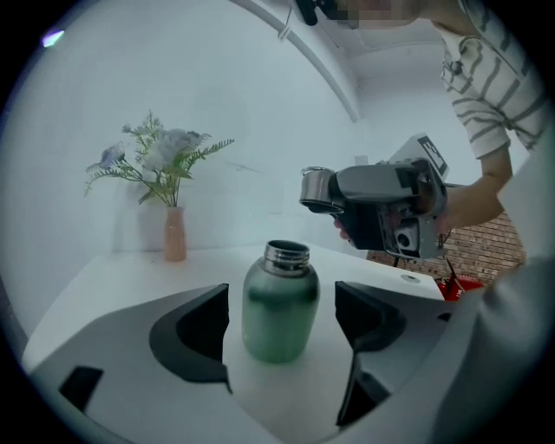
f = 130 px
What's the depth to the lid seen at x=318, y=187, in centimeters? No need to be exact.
About 11 centimeters.
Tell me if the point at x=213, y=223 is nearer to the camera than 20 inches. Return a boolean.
true
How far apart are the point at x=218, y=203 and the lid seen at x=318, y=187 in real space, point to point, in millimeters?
roughly 368 millimeters
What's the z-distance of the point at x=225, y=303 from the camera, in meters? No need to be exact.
That's 0.07 meters.
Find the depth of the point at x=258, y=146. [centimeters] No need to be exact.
Approximately 46 centimeters.
